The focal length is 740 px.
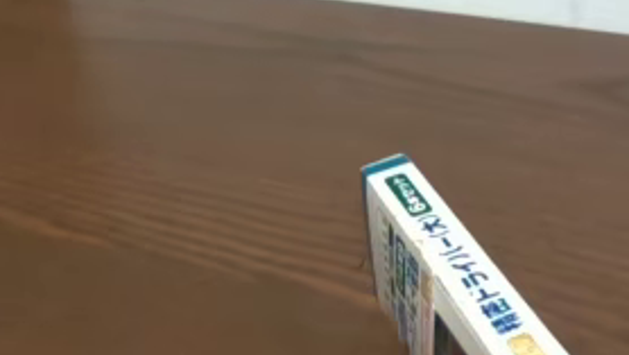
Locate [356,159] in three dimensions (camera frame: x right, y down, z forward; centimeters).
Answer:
(2.6, -1.1, 44.6)

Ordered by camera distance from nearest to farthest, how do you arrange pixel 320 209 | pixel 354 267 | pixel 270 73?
pixel 354 267
pixel 320 209
pixel 270 73

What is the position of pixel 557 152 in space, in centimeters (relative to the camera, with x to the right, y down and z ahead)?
(14.9, -1.5, 44.0)

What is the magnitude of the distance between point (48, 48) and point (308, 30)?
0.677ft

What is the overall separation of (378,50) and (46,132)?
0.247 m

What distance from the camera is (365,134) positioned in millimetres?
468

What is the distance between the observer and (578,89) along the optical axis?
506 millimetres

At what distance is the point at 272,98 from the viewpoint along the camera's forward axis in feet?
1.686

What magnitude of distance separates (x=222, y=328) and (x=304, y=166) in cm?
13.5

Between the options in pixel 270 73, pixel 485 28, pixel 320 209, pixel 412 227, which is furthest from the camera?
pixel 485 28

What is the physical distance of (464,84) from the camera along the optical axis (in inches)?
20.36

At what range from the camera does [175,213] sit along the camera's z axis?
1.346ft

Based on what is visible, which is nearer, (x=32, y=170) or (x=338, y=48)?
(x=32, y=170)

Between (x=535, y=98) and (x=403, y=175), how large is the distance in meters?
0.240

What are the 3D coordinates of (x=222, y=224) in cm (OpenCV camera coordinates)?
(-4.8, 2.6, 40.0)

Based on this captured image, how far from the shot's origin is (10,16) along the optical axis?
659mm

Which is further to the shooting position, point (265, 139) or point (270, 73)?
point (270, 73)

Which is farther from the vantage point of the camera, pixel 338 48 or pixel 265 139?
pixel 338 48

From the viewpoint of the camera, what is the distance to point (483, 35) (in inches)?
22.99

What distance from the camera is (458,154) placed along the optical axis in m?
0.446

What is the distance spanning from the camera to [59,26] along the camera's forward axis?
636 millimetres

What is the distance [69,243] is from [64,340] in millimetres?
71

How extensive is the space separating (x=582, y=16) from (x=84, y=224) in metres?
0.413
